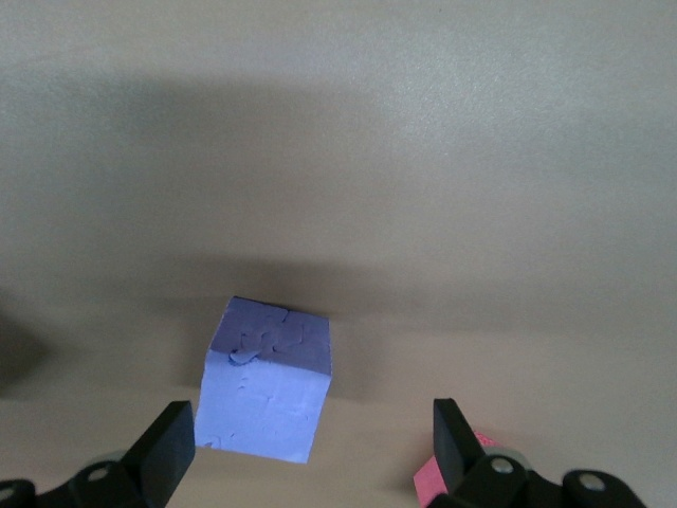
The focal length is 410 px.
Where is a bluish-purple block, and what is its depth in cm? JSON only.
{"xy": [267, 378], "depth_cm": 20.2}
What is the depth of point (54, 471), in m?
0.29
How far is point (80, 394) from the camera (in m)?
0.27
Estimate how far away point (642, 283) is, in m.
0.25
